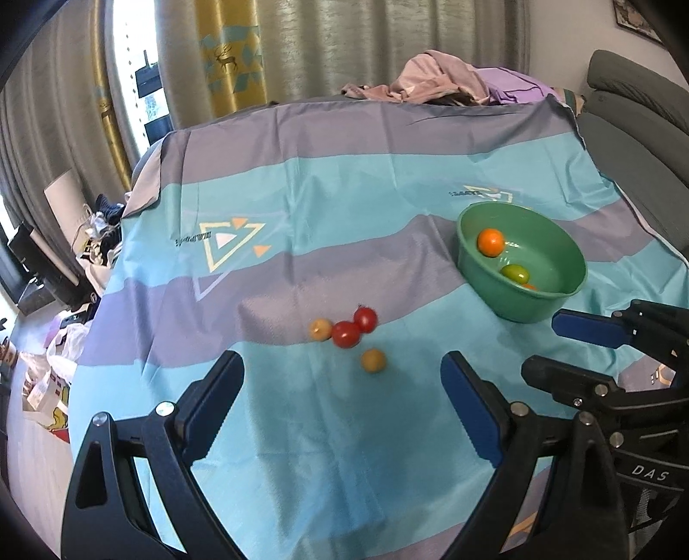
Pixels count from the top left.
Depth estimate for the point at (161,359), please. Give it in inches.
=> 10.8 in
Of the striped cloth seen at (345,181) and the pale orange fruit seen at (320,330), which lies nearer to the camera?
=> The pale orange fruit
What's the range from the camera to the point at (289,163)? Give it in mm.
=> 499 mm
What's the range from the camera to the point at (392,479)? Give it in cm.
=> 17.5 cm
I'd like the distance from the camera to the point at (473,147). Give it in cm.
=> 56.0 cm
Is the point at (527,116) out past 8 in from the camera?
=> Yep
